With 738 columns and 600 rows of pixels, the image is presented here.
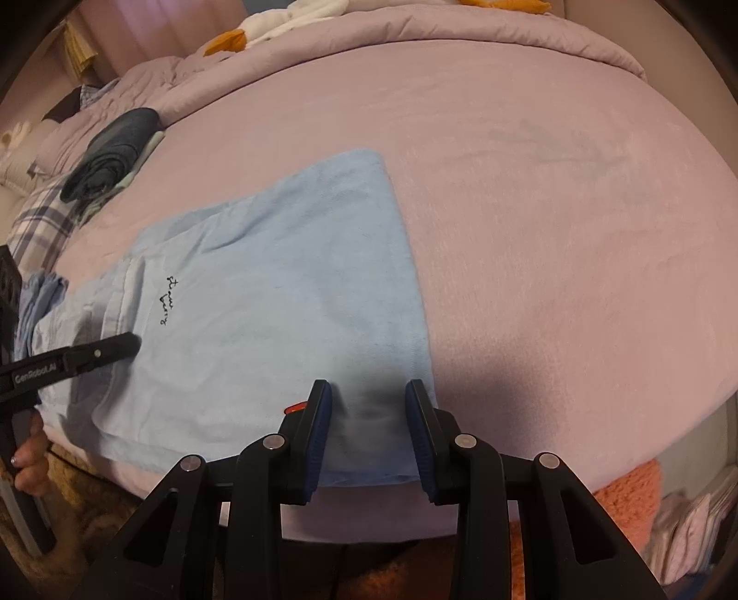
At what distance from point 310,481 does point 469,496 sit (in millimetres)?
43

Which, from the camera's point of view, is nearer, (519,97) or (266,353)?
(266,353)

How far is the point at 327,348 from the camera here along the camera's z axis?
132 millimetres

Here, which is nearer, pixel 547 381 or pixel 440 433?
pixel 440 433

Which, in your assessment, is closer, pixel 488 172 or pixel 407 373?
pixel 407 373

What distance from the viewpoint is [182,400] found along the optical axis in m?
0.14

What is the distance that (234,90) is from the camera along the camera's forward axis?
420mm

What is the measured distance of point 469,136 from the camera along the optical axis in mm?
191

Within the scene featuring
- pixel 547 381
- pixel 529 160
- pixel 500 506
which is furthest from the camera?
pixel 529 160

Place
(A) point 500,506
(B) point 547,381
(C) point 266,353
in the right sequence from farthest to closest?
(C) point 266,353, (B) point 547,381, (A) point 500,506

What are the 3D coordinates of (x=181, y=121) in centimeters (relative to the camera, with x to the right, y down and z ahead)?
(-42.7, -44.8, 43.9)

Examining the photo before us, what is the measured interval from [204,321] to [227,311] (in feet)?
0.06

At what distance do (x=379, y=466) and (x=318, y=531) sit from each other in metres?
0.05

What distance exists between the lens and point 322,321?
13.7 centimetres

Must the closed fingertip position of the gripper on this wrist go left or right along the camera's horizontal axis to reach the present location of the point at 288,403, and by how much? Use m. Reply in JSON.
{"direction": "left", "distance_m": 0.037}

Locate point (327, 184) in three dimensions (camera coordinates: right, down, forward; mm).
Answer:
(-23, -77, 155)

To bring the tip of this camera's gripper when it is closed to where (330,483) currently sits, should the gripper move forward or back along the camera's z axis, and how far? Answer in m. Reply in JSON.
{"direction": "back", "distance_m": 0.022}

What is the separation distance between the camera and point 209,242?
0.563 ft

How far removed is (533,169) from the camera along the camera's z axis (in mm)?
165

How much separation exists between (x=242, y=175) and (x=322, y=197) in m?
0.14

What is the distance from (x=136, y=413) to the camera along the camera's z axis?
0.14 metres

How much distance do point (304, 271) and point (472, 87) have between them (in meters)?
0.30

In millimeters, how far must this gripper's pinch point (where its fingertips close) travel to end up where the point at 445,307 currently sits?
56

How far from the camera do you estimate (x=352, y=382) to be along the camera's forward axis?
0.12 m

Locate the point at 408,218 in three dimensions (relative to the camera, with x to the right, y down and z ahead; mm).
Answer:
(26, -58, 165)

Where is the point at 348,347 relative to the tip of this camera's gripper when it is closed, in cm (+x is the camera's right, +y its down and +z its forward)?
(-1.0, -2.1, 0.1)
